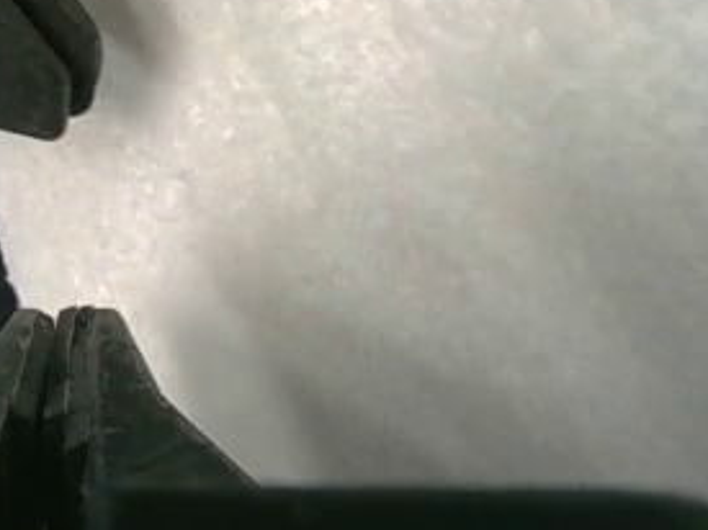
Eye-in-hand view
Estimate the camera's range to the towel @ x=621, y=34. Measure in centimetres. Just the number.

12.5

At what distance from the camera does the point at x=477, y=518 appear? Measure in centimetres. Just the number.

3.6

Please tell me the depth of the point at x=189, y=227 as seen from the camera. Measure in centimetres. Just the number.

17.7

